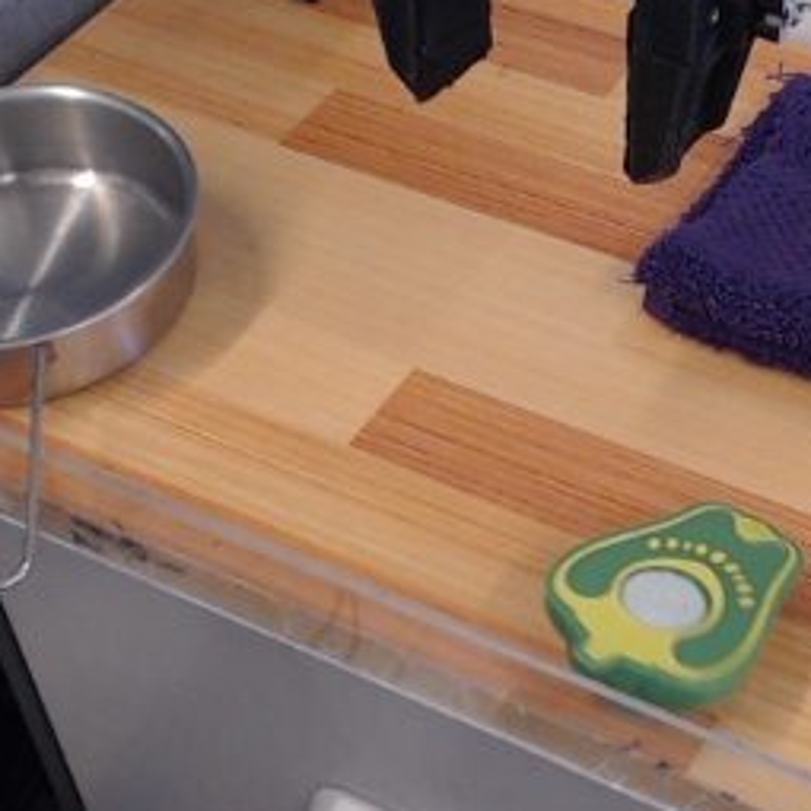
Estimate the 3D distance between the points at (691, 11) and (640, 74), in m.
0.020
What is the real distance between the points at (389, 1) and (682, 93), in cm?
6.8
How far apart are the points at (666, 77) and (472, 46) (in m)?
0.067
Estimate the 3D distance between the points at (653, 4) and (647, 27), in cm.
0.5
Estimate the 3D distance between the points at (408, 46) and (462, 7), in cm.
1.7
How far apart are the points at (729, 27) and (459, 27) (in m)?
0.072
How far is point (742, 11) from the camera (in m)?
0.355
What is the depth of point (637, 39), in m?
0.360
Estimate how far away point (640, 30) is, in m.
0.358
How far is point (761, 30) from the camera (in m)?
0.355
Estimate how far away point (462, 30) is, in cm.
40.7
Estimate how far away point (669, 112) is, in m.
0.367
